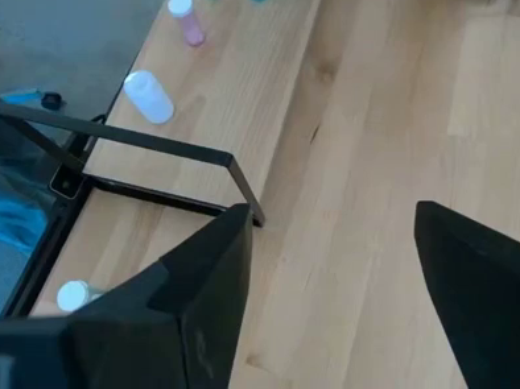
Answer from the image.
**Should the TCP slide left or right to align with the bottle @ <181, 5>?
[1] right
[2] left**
[2]

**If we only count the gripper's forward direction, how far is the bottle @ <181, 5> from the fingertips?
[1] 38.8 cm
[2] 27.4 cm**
[1]

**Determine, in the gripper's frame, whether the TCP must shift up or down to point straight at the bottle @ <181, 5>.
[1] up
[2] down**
[1]

